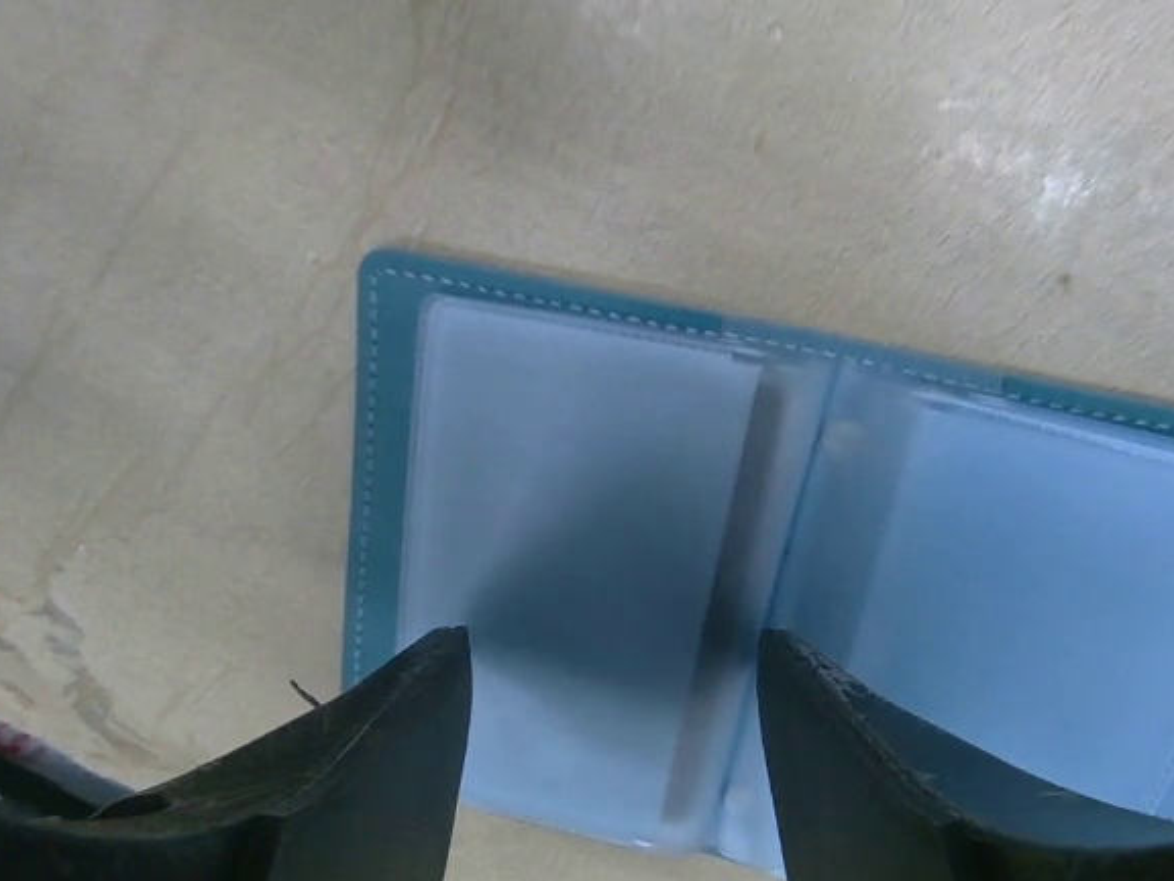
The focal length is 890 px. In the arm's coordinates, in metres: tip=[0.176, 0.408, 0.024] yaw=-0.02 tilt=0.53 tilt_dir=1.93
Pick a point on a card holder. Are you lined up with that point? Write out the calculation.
Card holder: at (663, 478)
Where the gripper would land: (622, 636)
Offset right in the picture ≈ 0.007 m
Offset up in the picture ≈ 0.030 m
Picture right, in the arm's axes = (cos(yaw), sin(yaw)) = (cos(-0.02), sin(-0.02)) = (1.000, -0.020)
Picture up, in the arm's axes = (-sin(yaw), cos(yaw)) = (0.020, 1.000)
Move = offset right · picture right + offset up · picture up = 0.007 · (1.000, -0.020) + 0.030 · (0.020, 1.000) = (0.008, 0.030) m
New position = tip + move = (0.176, 0.408) + (0.008, 0.030) = (0.184, 0.438) m
Distance to move = √(0.008² + 0.030²) = 0.031 m
Lined up (within 0.02 m)? 0.031 ≥ 0.02, so no
